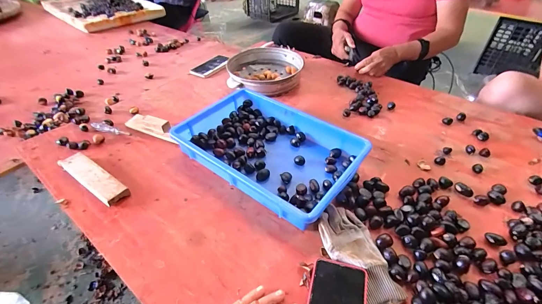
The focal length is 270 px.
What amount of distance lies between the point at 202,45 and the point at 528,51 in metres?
2.00

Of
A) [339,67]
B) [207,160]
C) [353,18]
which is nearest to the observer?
[207,160]

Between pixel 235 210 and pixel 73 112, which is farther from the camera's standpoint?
pixel 73 112

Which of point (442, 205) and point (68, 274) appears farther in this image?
point (68, 274)

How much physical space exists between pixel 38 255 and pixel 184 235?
757mm

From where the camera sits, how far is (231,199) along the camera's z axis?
0.53 meters

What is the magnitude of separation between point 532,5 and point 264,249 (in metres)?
2.79

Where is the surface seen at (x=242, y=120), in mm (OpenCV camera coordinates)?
(-71, -81, 695)

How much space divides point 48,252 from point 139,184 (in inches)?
24.62

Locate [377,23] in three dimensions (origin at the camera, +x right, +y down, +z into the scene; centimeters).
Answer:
(42.3, -51.0, 108.8)

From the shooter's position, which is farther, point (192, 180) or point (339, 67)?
point (339, 67)

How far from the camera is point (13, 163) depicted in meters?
0.67

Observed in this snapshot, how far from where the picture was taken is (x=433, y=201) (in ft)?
1.69

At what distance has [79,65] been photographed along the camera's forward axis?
115.1 centimetres

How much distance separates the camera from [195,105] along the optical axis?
82.1 centimetres

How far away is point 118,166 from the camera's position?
61.1 cm

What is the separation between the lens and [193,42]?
1380 millimetres

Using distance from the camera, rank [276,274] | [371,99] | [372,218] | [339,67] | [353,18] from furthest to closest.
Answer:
1. [353,18]
2. [339,67]
3. [371,99]
4. [372,218]
5. [276,274]

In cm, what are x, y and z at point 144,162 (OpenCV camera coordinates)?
(-28.6, 2.3, 62.1)

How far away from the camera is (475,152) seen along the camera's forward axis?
63.1 centimetres

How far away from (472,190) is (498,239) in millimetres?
109

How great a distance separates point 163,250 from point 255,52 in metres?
0.76

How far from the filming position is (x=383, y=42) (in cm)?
108.4
